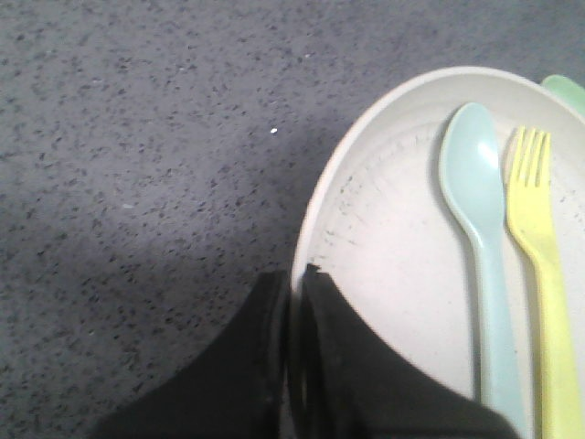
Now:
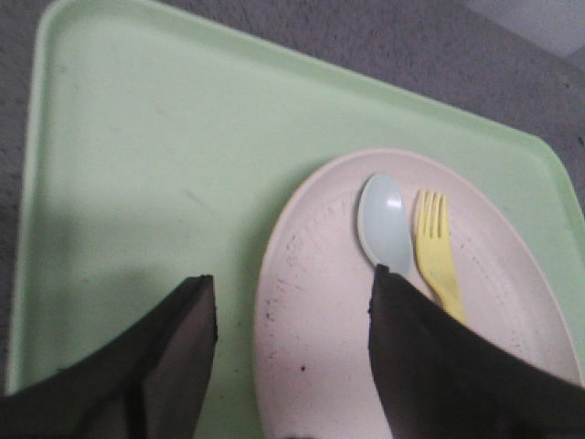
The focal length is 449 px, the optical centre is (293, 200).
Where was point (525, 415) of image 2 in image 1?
on the gripper
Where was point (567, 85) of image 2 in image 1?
out of view
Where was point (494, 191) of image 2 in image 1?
out of view
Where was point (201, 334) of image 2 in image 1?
on the gripper
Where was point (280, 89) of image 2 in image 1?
out of view
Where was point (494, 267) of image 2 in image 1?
out of view
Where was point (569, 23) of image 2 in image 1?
out of view
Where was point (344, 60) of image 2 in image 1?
out of view
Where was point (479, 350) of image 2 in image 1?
on the gripper
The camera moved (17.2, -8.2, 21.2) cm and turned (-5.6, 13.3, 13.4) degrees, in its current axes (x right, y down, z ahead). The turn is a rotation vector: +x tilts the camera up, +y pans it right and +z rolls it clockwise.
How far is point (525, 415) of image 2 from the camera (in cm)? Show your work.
In image 1: it moves with the camera, so can't triangulate
Depth: about 5.4 cm
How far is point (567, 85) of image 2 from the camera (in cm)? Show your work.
In image 1: out of view, so can't triangulate
Depth: about 45.7 cm
